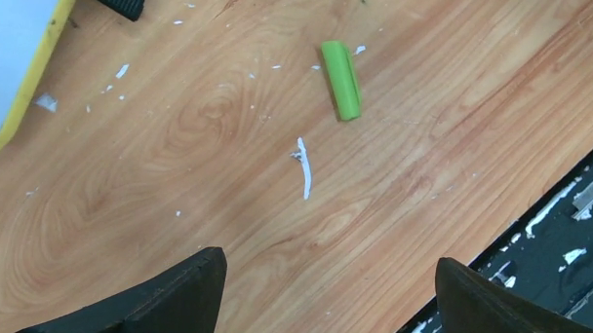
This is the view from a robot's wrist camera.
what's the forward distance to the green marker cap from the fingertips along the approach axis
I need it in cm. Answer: 12.2 centimeters
